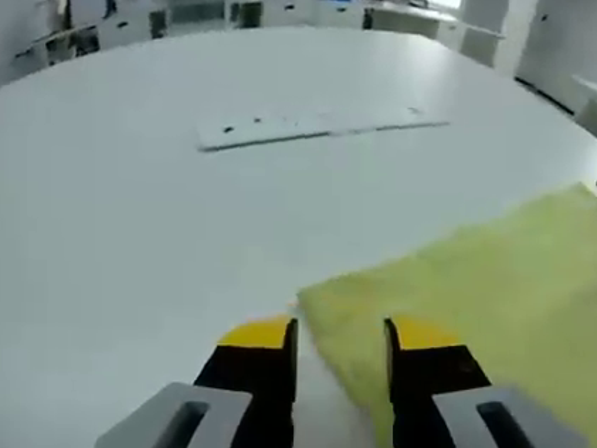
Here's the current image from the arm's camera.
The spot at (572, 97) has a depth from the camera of 264.3 centimeters.
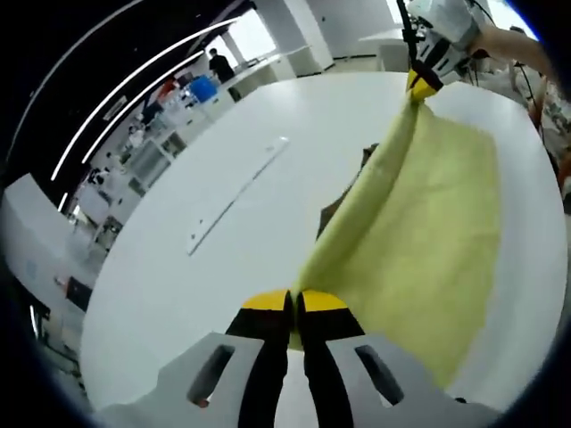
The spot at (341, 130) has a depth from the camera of 31.9 centimeters.
